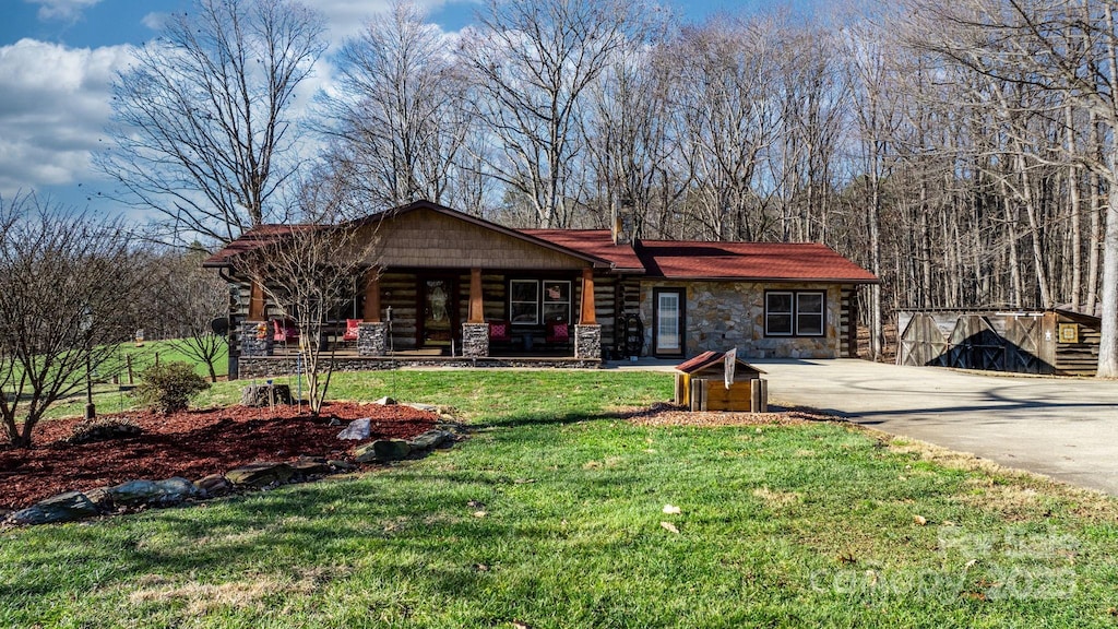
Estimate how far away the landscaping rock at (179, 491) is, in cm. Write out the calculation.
Opposite edges: (156, 499), (196, 489)
True size ~ 31.1 cm
Size in the image = sqrt((196 - 156)**2 + (499 - 489)**2) = 41 px
Focal length ~ 690 px
Distance from the camera = focal length * true size / size in the image = 690 * 31.1 / 41 = 523.4 cm
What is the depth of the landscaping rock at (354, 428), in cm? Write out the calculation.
Opposite edges: (338, 434), (370, 434)
True size ~ 34.9 cm
Size in the image = 370 - 338 = 32 px
Distance from the camera = focal length * true size / size in the image = 690 * 34.9 / 32 = 752.5 cm
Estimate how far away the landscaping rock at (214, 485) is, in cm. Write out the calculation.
Opposite edges: (198, 495), (229, 482)
True size ~ 25.9 cm
Size in the image = sqrt((229 - 198)**2 + (495 - 482)**2) = 34 px
Distance from the camera = focal length * true size / size in the image = 690 * 25.9 / 34 = 525.6 cm
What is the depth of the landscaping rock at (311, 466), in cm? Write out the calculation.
Opposite edges: (294, 469), (327, 462)
True size ~ 29.4 cm
Size in the image = sqrt((327 - 294)**2 + (469 - 462)**2) = 34 px
Distance from the camera = focal length * true size / size in the image = 690 * 29.4 / 34 = 596.6 cm
